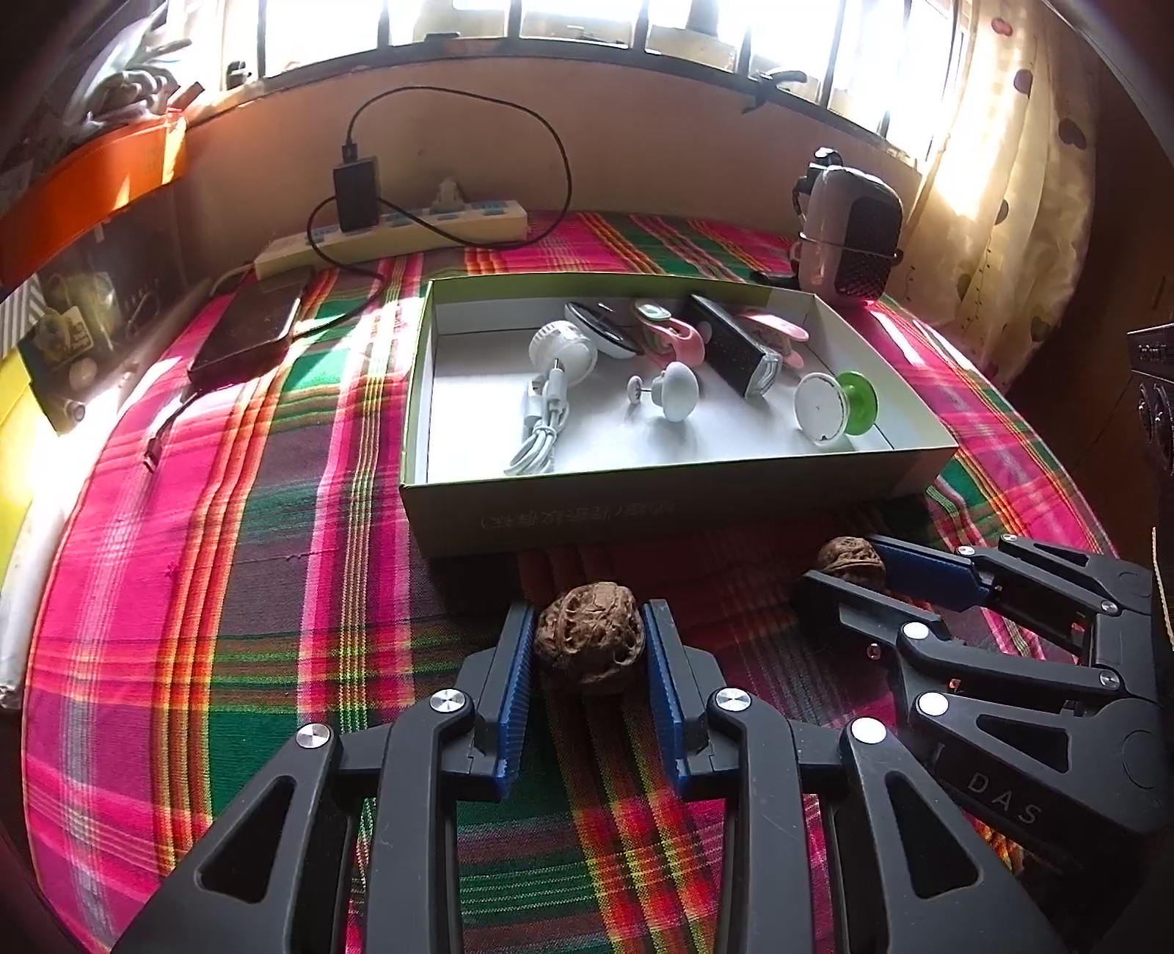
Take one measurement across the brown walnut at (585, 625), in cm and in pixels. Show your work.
True size ≈ 2.8 cm
Edges: (576, 587), (603, 694)
Apparent size = √((603 − 576)² + (694 − 587)²) = 110 px
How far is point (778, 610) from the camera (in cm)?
14.3
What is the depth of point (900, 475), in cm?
16.7
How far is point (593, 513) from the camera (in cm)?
13.9
